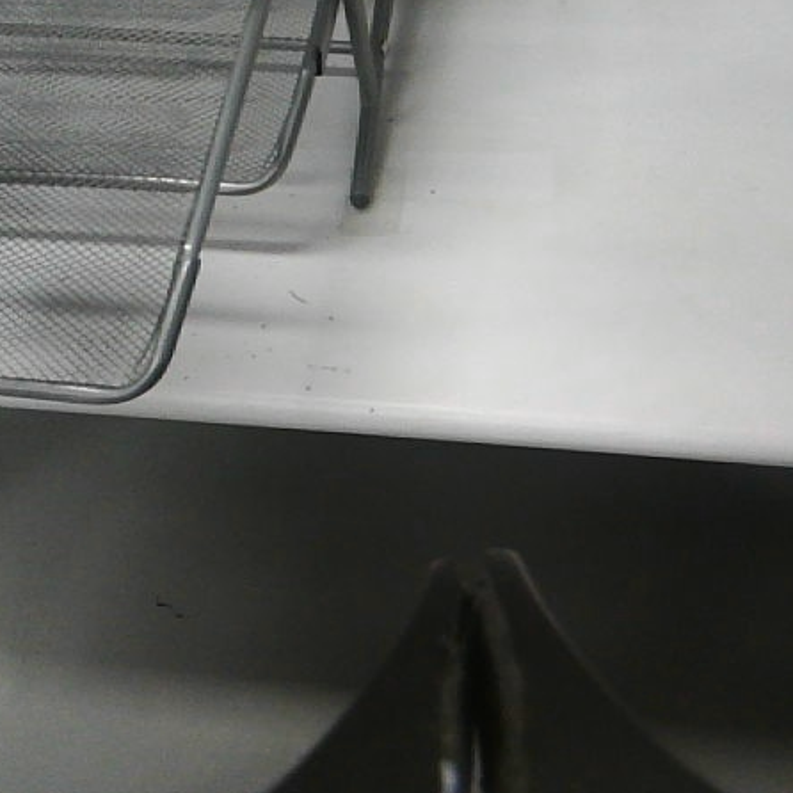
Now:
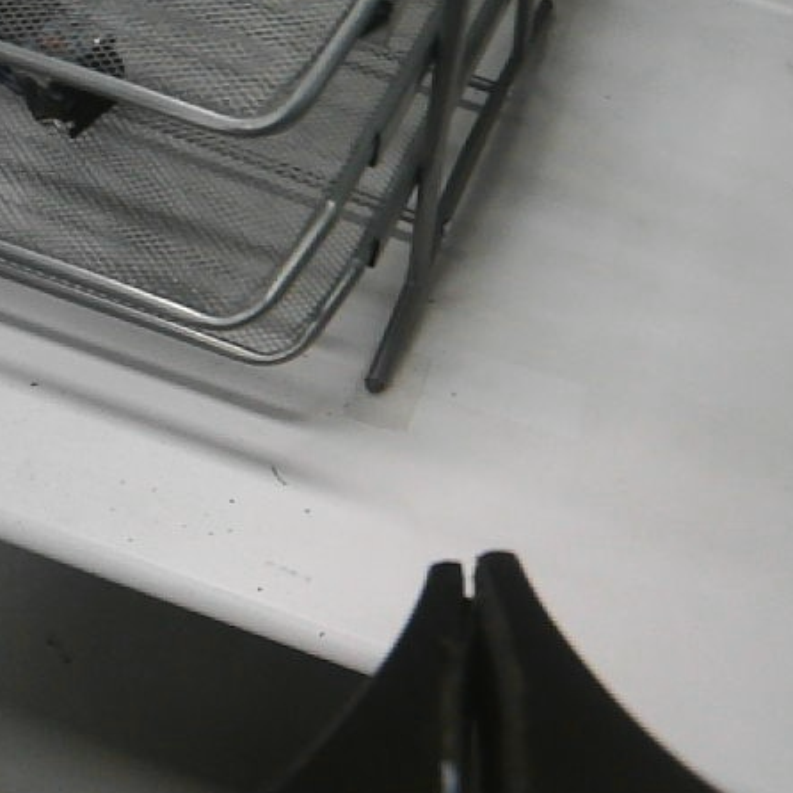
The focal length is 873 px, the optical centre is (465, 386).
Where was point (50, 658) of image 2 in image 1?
[159, 625]
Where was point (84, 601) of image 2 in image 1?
[175, 568]
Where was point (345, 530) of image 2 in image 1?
[368, 325]
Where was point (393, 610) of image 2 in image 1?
[428, 375]
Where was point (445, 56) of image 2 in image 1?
out of view
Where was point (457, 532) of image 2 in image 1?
[466, 301]
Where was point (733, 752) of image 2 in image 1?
[752, 407]
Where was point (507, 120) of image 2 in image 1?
out of view
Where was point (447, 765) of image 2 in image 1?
on the gripper
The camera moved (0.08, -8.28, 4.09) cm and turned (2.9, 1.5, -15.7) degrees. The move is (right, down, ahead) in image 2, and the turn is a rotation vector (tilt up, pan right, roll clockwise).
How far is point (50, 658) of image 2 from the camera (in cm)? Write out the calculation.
Match in image 1: (159, 625)
Lens distortion: small
Corrected for the turn = (159, 625) rotated by (-2.9, -1.5, 15.7) degrees = (68, 578)
Parallax in y = 578 - 658 = -80 px
Pixels from centre = 578 - 386 = 192 px
Depth = (focal length · move down - pixels from centre · move ahead) / parallax = (873 · (-8.28) - 192 · 4.09) / (-80) = (-7228.44 - 785.28) / (-80) = -8013.72 / (-80) = 100.2 cm
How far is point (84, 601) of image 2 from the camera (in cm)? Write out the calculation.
Match in image 1: (175, 568)
Lens distortion: small
Corrected for the turn = (175, 568) rotated by (-2.9, -1.5, 15.7) degrees = (101, 526)
Parallax in y = 526 - 601 = -75 px
Pixels from centre = 526 - 386 = 140 px
Depth = (focal length · move down - pixels from centre · move ahead) / parallax = (873 · (-8.28) - 140 · 4.09) / (-75) = (-7228.44 - 572.6) / (-75) = -7801.04 / (-75) = 104.0 cm
